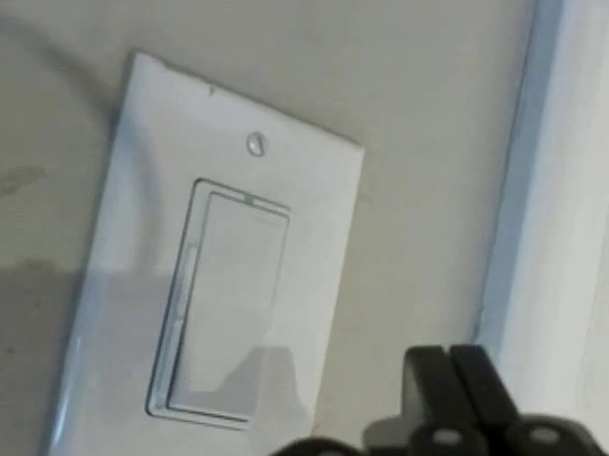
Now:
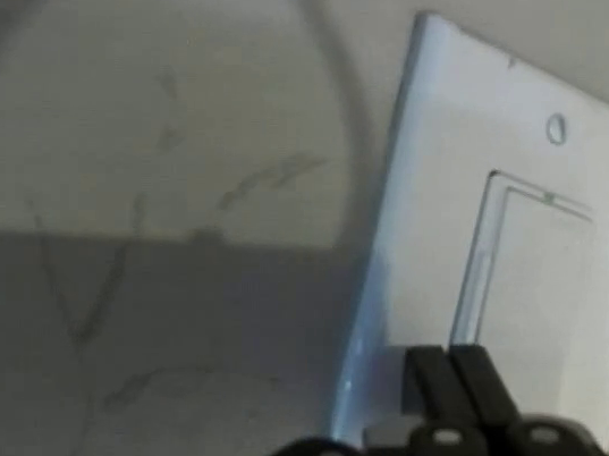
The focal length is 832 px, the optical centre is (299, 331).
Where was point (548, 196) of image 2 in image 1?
[248, 198]
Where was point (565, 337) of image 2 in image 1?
[270, 312]
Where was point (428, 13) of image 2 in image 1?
[136, 51]
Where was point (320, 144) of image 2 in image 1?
[41, 160]
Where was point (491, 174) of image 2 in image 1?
[196, 181]
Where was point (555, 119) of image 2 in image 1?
[254, 136]
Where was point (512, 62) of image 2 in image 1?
[213, 91]
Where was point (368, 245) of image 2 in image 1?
[88, 241]
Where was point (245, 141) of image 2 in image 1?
out of view
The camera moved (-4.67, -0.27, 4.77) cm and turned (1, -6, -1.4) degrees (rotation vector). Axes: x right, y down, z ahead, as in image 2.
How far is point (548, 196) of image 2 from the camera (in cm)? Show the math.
Same point in image 1: (248, 198)
Lens distortion: small
With the camera's turn undone = (248, 198) rotated by (-1, 6, 1.4) degrees = (338, 213)
Shift in x = 338 − 548 = -210 px
Pixels from centre = 338 − 299 = 39 px
Depth = (focal length × move right − pixels from centre × move ahead) ÷ shift = (832 × (-4.67) − 39 × 4.77) ÷ (-210) = (-3885.44 − 186.03) ÷ (-210) = -4071.47 ÷ (-210) = 19.4 cm
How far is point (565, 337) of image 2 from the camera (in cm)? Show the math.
Same point in image 1: (270, 312)
Lens distortion: small
With the camera's turn undone = (270, 312) rotated by (-1, 6, 1.4) degrees = (358, 327)
Shift in x = 358 − 565 = -207 px
Pixels from centre = 358 − 299 = 59 px
Depth = (focal length × move right − pixels from centre × move ahead) ÷ shift = (832 × (-4.67) − 59 × 4.77) ÷ (-207) = (-3885.44 − 281.43) ÷ (-207) = -4166.87 ÷ (-207) = 20.1 cm
